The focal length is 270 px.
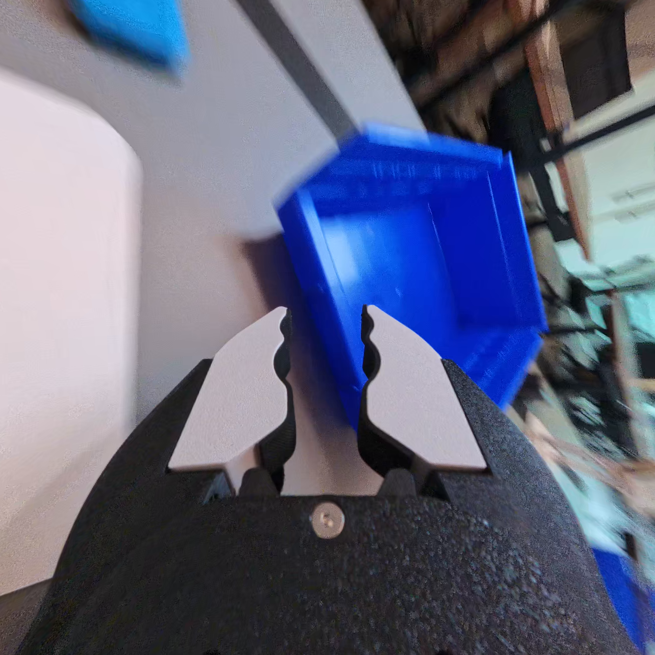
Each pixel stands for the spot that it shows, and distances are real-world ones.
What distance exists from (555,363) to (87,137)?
470.2 cm

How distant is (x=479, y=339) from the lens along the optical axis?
0.355 metres

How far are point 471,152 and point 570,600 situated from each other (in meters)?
0.294

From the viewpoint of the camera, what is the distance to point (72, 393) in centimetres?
13.6

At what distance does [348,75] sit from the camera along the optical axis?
30.1cm

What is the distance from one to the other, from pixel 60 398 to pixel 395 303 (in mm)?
276

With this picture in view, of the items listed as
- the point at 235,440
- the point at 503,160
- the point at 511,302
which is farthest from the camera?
the point at 511,302

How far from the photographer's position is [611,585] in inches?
30.24

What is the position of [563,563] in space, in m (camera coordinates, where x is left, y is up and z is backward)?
(-0.041, -0.041, -0.047)

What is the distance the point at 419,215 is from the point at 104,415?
365 millimetres

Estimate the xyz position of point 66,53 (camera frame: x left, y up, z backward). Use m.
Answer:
(0.139, 0.146, -0.147)

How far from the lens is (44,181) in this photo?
13.6 centimetres

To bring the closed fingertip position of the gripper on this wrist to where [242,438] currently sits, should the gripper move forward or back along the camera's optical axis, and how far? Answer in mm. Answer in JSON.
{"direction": "back", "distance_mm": 76}

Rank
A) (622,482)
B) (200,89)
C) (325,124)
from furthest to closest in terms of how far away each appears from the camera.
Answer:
(622,482), (325,124), (200,89)

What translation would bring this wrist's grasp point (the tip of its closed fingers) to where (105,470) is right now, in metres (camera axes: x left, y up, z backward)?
(0.049, -0.040, 0.083)

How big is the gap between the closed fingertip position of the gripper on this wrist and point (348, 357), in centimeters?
5.7

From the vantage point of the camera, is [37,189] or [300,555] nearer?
[300,555]

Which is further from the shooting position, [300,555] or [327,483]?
[327,483]

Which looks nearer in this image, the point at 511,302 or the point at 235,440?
the point at 235,440

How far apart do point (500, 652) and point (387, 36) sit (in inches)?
93.66

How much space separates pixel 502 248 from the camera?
33.3cm

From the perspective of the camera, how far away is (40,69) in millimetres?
139

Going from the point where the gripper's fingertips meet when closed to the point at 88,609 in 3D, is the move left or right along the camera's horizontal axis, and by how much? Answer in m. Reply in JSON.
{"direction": "left", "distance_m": 0.034}

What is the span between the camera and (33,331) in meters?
0.130

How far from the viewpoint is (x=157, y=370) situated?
0.530ft

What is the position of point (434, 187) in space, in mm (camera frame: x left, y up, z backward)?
(-112, 148, -290)

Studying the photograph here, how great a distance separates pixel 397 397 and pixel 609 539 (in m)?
1.760
